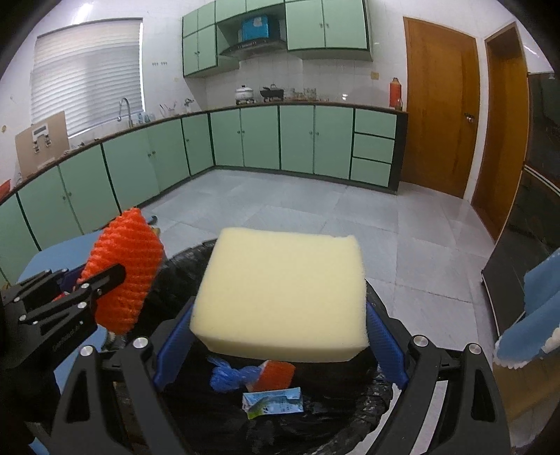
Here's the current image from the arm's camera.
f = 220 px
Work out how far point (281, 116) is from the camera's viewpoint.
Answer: 1.84 m.
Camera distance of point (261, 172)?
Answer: 2.31 m.
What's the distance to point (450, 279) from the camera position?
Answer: 0.90 m.
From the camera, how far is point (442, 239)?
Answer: 1.20 m.
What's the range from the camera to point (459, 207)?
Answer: 1.62 m.
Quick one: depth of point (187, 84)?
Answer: 2.19 m.
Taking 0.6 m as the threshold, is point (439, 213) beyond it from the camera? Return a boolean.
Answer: True
